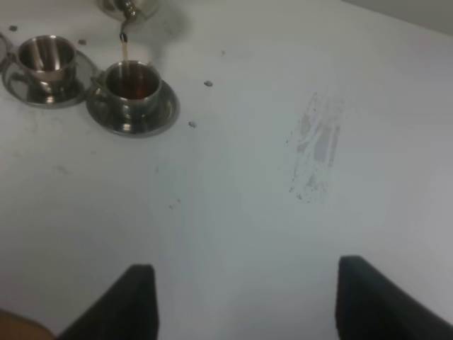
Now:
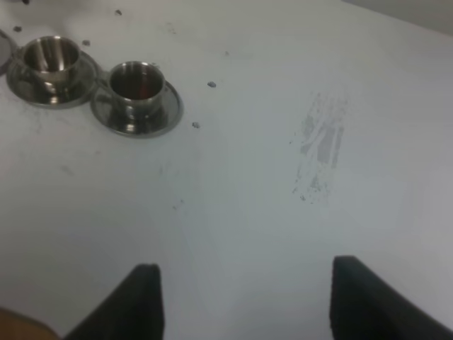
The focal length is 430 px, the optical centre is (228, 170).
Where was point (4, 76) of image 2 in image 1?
[0, 75]
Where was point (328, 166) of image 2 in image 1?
[324, 165]
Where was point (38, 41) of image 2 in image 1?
[34, 40]
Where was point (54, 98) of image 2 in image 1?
[50, 98]
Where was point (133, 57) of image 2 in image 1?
[129, 57]
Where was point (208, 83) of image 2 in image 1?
[205, 83]
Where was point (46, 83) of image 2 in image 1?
[42, 82]
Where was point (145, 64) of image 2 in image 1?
[141, 63]
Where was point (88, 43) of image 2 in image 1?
[84, 42]
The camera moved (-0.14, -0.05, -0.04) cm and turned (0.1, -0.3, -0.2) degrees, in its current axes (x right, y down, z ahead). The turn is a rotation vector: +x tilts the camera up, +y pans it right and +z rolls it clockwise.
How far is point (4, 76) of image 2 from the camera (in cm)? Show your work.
Match in image 1: (0, 75)
Lens distortion: small
Without the rotation = (0, 75) rotated by (-0.1, 0.3, 0.2) degrees = (3, 75)
Disparity in x = 3 - 4 = -1 px, too small to triangulate
Depth by eye ≈ 46.5 cm
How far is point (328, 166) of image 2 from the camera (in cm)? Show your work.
Match in image 1: (324, 165)
Lens distortion: small
Without the rotation = (324, 165) rotated by (-0.1, 0.3, 0.2) degrees = (326, 166)
Disparity in x = 326 - 328 = -2 px, too small to triangulate
Depth by eye ≈ 47.0 cm
